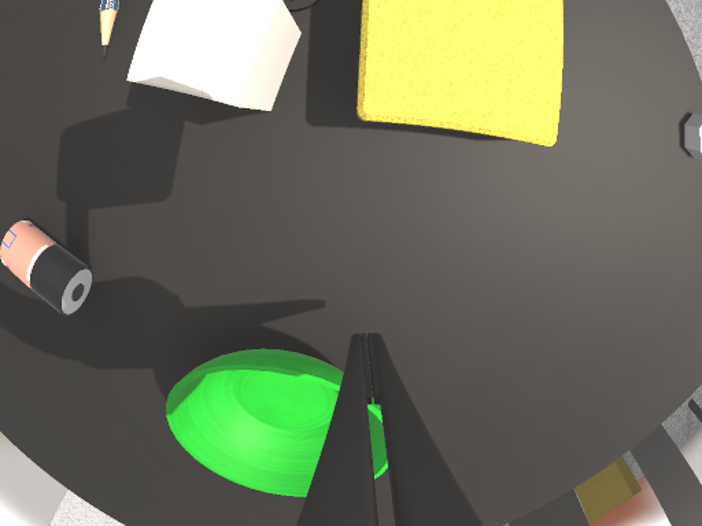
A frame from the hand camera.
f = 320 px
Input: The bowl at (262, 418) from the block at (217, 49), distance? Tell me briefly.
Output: Close to 203mm.
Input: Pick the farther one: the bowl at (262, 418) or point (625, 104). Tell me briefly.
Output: Looks like the bowl at (262, 418).
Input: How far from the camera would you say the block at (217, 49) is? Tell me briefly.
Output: The depth is 74mm.
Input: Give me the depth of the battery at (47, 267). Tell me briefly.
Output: Looks like 121mm.
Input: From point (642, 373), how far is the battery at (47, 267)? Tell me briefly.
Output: 444mm
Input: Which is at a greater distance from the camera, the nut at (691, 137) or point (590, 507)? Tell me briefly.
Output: Point (590, 507) is more distant.
